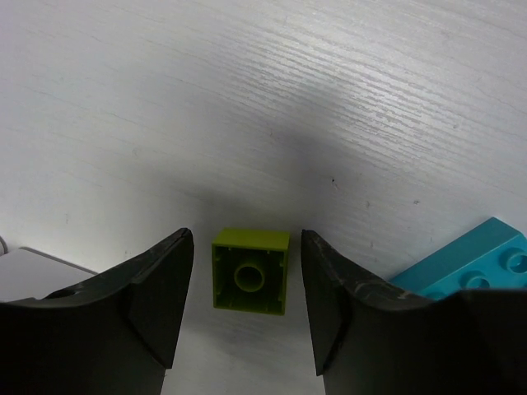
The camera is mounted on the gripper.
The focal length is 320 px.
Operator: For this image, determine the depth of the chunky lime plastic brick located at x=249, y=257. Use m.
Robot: It's about 0.137 metres away.
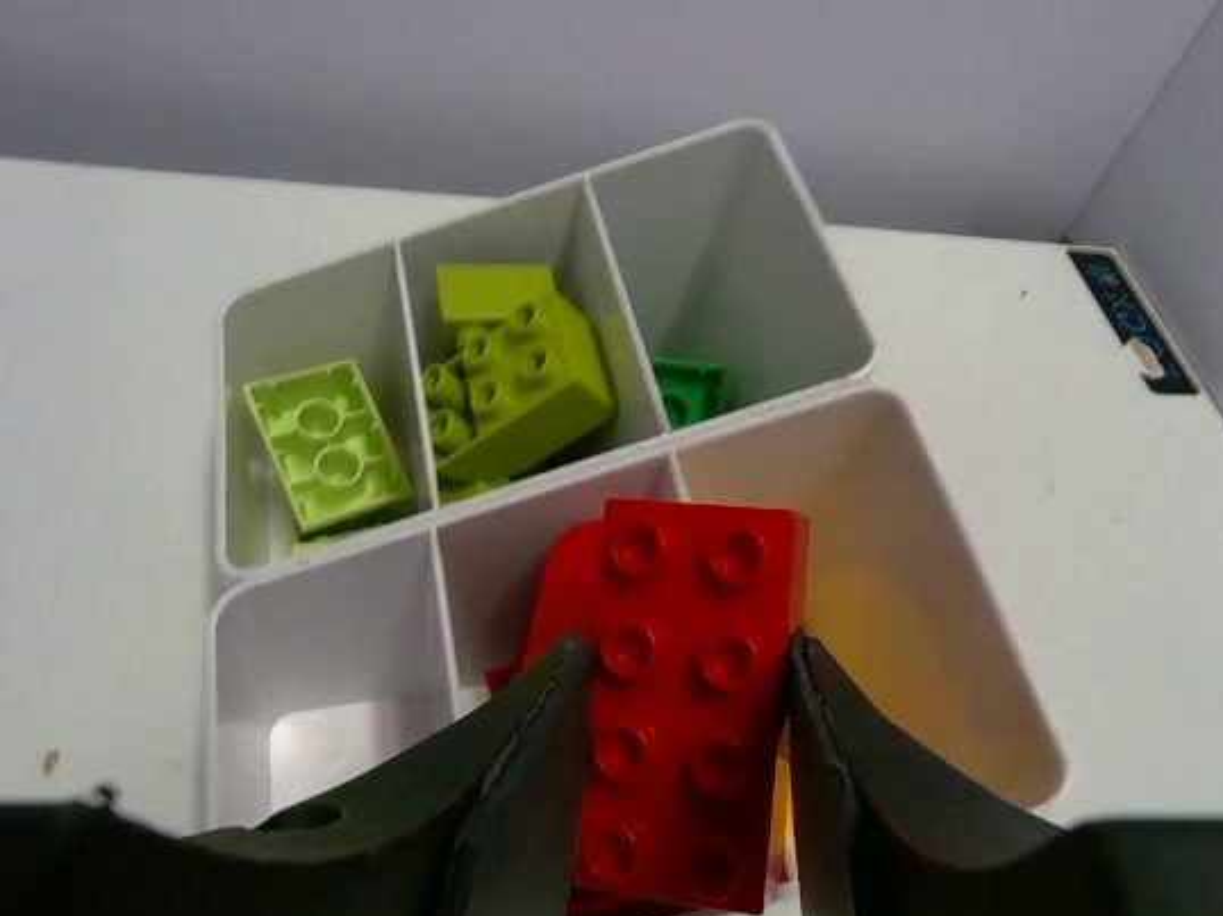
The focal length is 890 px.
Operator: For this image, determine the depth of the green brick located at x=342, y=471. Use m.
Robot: It's about 0.257 metres away.
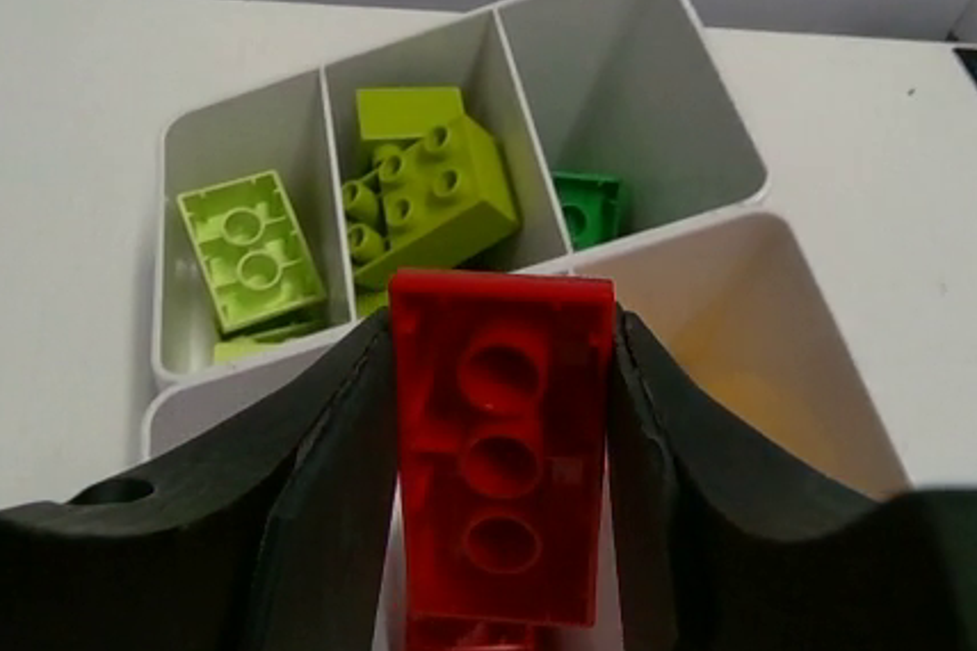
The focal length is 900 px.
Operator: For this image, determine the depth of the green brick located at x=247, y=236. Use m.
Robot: It's about 0.286 metres away.
